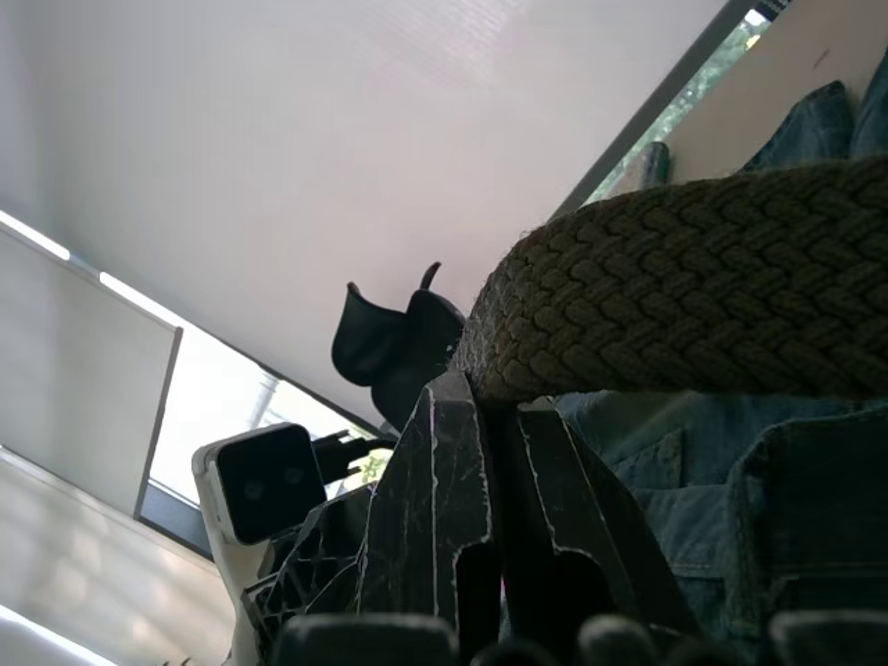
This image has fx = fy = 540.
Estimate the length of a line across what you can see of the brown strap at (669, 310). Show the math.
True span ≈ 2.7 cm
Edges: (668, 186), (671, 390)
Apparent span = √((671 − 668)² + (390 − 186)²) = 204 px
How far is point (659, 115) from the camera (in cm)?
79.1
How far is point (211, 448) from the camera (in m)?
0.220
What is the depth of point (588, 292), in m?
0.070
